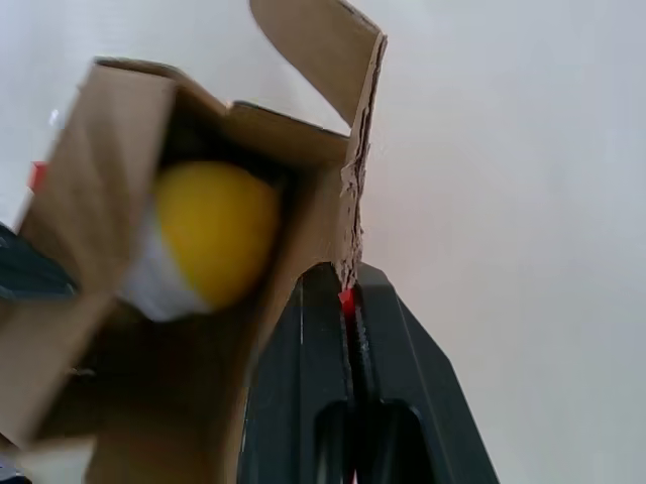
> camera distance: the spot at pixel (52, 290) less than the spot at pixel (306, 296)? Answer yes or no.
no
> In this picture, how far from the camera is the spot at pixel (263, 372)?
0.060 m
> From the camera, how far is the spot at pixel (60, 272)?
0.129 m
